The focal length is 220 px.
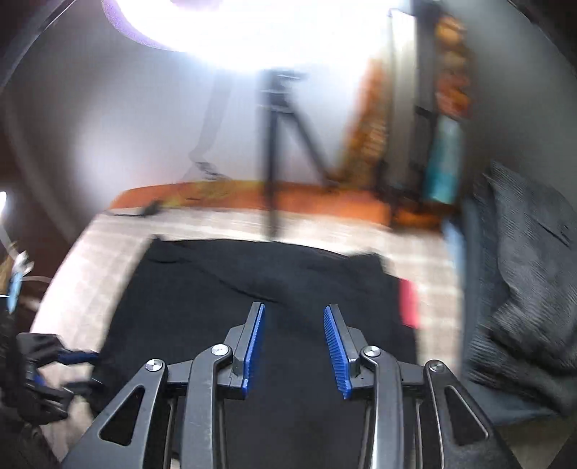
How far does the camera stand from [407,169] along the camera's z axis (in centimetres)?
21.7

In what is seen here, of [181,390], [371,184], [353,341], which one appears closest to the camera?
[181,390]

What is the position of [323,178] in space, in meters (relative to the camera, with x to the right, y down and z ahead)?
(0.045, -0.099, 0.290)

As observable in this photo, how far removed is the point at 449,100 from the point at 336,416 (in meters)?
0.30

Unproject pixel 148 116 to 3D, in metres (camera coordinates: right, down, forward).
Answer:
(-0.246, -0.232, 0.272)

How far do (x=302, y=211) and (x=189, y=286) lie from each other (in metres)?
0.18

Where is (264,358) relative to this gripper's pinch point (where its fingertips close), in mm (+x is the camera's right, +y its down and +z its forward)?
(-23, 55, 46)

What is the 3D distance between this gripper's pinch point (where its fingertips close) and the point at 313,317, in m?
0.08

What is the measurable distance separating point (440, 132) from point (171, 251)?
1.184ft

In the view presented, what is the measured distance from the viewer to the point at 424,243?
0.796 ft

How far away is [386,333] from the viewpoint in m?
0.18

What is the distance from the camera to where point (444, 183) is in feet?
0.65

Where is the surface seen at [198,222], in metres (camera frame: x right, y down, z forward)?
(-0.139, -0.044, 0.316)

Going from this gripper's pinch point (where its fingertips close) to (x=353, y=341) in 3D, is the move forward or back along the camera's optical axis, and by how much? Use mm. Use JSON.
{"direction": "back", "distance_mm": 46}

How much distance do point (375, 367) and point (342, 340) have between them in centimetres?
2.1

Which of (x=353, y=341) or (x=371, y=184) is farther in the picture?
(x=371, y=184)

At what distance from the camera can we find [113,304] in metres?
0.23

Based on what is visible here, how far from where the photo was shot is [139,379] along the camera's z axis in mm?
53

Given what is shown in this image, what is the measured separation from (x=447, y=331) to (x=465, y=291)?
1.86 inches

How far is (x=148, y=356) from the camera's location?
0.606ft

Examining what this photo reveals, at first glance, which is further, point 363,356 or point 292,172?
point 292,172

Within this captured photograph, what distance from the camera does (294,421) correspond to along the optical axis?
137 mm

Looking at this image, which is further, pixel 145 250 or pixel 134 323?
pixel 145 250

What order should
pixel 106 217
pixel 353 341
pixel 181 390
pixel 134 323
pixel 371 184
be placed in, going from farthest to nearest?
pixel 106 217 > pixel 371 184 > pixel 134 323 > pixel 353 341 > pixel 181 390

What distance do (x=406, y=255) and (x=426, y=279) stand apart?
0.04 metres

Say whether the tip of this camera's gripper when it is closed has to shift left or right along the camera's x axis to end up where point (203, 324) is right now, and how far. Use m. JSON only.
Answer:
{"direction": "left", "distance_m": 0.089}

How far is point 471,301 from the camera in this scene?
15.5 centimetres
